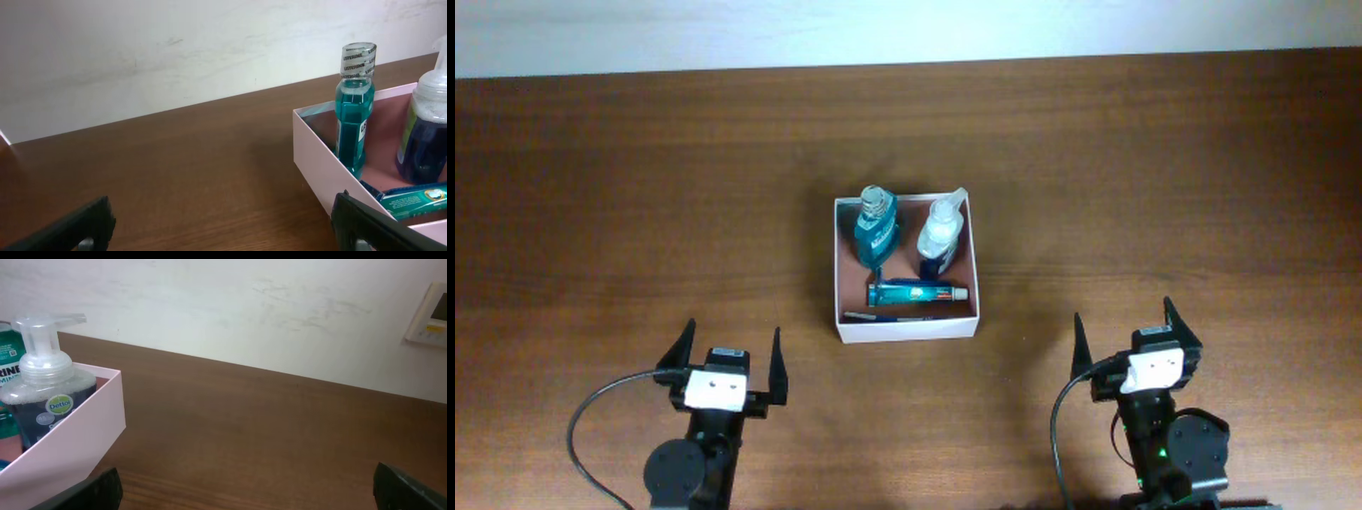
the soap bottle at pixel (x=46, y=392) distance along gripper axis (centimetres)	14
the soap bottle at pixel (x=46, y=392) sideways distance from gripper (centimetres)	left: 19
